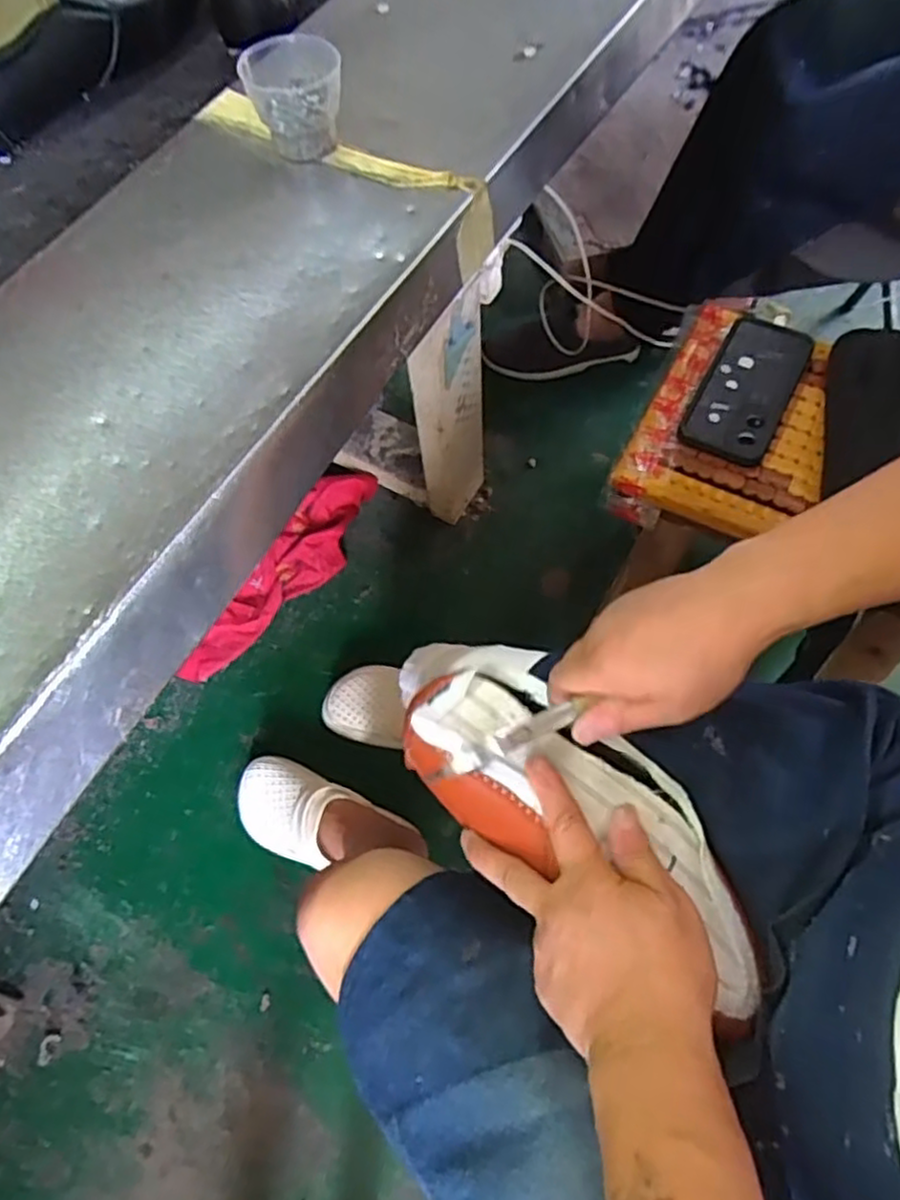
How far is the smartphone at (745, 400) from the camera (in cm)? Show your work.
Edges: (776, 325), (715, 457)
True size across the line of sight: about 14.1 cm
Apparent size = sqrt((776 - 715)^2 + (457 - 325)^2) = 145 px
Focal length: about 700 px
Distance = focal length * true size / apparent size = 700 * 14.1 / 145 = 68.1 cm
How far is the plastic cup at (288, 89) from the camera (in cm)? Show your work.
Edges: (295, 32), (295, 162)
True size across the line of sight: about 8.7 cm
Apparent size = 162 - 32 = 130 px
Distance = focal length * true size / apparent size = 700 * 8.7 / 130 = 46.8 cm
